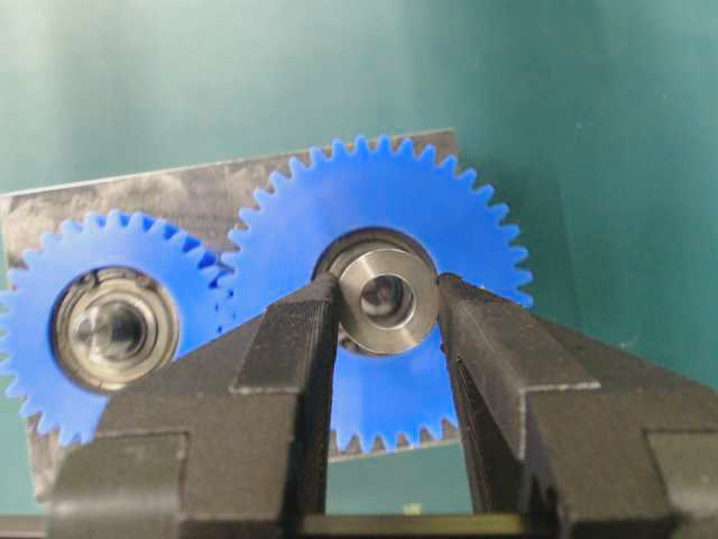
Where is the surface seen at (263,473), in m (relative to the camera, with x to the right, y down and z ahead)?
(-0.009, 0.020, 0.074)

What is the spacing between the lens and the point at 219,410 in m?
0.084

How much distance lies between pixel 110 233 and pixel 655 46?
0.651 feet

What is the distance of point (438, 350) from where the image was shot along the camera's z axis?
189 millimetres

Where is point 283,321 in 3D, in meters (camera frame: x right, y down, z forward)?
(-0.012, 0.007, 0.122)

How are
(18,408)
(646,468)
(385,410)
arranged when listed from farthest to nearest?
(18,408)
(385,410)
(646,468)

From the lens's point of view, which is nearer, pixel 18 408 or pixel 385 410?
pixel 385 410

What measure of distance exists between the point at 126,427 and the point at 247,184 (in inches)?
6.25

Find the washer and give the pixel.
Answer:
(388, 301)

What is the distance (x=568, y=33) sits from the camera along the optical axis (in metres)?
0.260

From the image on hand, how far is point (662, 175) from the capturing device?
0.259 metres

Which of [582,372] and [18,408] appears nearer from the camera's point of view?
[582,372]

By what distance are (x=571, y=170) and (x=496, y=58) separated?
48mm

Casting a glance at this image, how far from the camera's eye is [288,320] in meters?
0.123

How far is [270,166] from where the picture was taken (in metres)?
0.233

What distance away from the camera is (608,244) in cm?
25.7

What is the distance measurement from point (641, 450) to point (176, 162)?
210mm

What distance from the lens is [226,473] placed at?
0.074 metres
